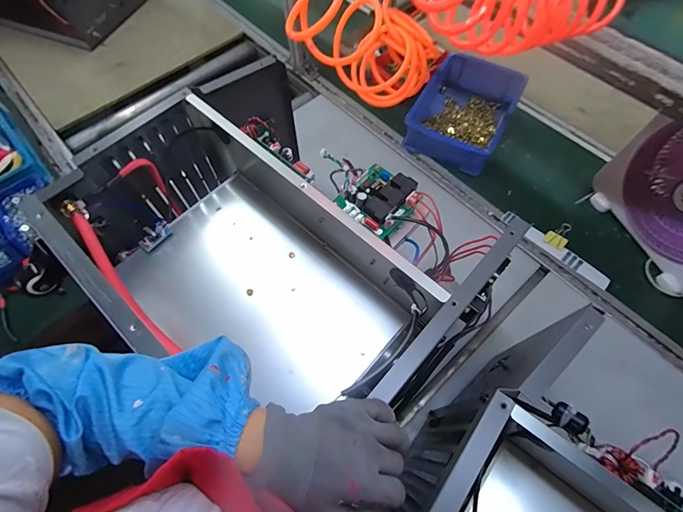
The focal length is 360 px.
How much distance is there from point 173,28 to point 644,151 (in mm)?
1360

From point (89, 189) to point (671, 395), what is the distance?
1.001 meters

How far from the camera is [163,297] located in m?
0.627

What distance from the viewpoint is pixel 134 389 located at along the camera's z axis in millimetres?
314

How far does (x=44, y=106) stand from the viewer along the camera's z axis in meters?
0.983

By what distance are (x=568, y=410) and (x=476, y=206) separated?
50.3 centimetres

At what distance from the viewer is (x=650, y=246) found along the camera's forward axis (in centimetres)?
74.6

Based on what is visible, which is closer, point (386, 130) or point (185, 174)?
point (185, 174)

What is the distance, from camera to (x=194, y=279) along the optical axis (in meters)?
0.637

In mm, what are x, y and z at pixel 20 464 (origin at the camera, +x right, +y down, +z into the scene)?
(-212, 138, 238)

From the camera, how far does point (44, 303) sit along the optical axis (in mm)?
720

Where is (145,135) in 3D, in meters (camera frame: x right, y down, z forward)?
(-0.306, -0.187, 0.561)

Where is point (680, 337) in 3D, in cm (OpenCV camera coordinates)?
(67.0, 16.1, 71.3)

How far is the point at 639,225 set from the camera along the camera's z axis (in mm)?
751

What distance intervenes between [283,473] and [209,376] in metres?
0.099

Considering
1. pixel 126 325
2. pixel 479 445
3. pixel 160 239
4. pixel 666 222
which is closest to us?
pixel 479 445

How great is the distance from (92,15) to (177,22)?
241 millimetres

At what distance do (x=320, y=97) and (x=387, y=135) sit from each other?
22.7 centimetres

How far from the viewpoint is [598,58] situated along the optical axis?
0.491 meters

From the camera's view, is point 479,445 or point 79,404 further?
point 479,445

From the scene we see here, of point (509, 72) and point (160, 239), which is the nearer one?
point (160, 239)

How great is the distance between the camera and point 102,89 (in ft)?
3.265

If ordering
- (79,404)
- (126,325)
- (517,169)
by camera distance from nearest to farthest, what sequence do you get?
(79,404), (126,325), (517,169)
